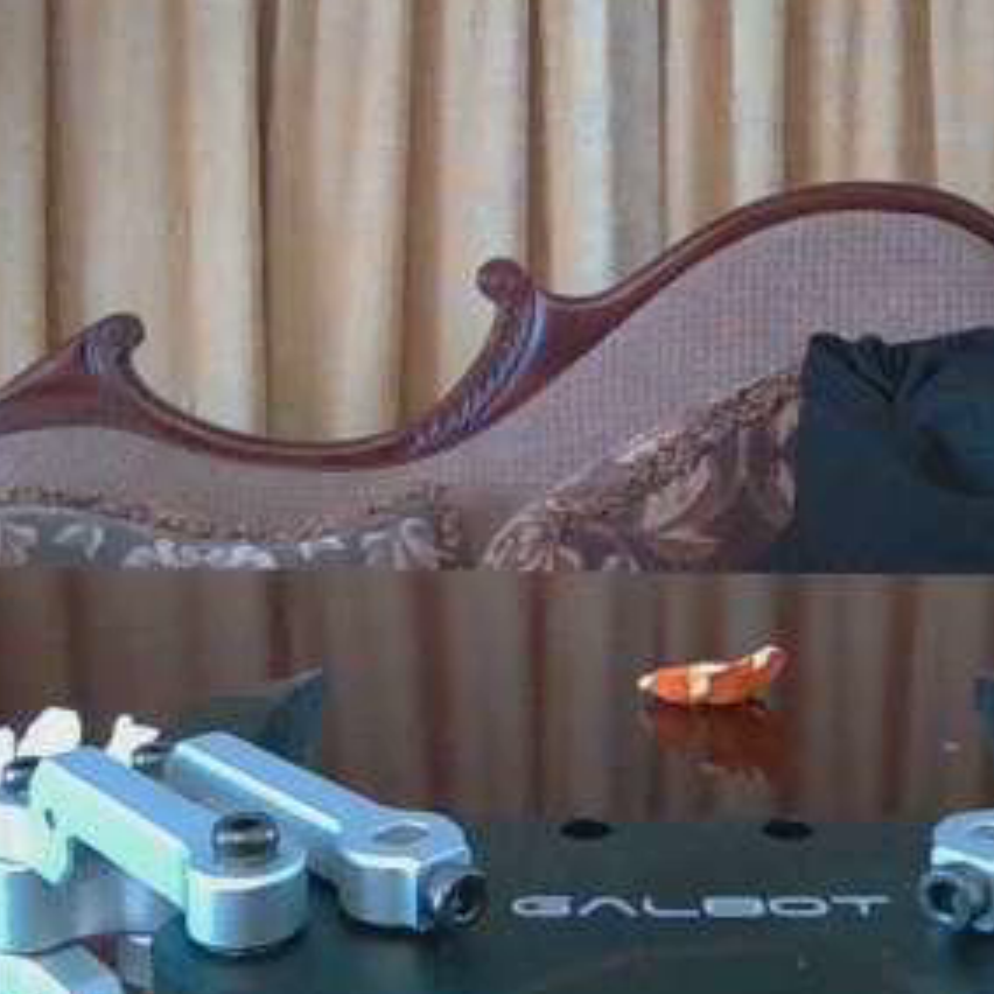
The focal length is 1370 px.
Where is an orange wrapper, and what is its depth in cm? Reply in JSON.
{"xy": [708, 680], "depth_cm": 54.5}
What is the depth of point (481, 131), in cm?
239.6
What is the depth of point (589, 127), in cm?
236.1
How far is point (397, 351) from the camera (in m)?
2.44
